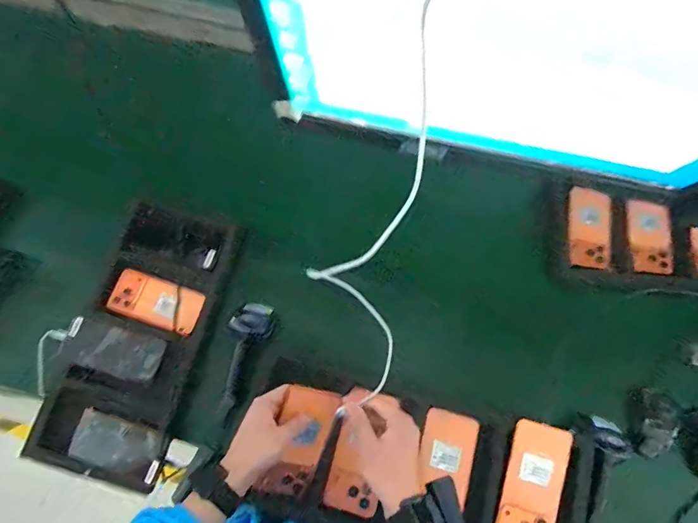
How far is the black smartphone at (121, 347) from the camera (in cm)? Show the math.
Opposite edges: (70, 341), (160, 365)
Physical span parallel to the image plane ~ 16.3 cm
Span in the image = sqrt((160 - 70)**2 + (365 - 341)**2) = 93 px
Focal length ~ 440 px
Depth = focal length * physical span / span in the image = 440 * 16.3 / 93 = 77.1 cm
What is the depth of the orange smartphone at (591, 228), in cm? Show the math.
Opposite edges: (588, 188), (588, 268)
Physical span parallel to the image plane ~ 15.4 cm
Span in the image = 268 - 188 = 80 px
Depth = focal length * physical span / span in the image = 440 * 15.4 / 80 = 84.7 cm
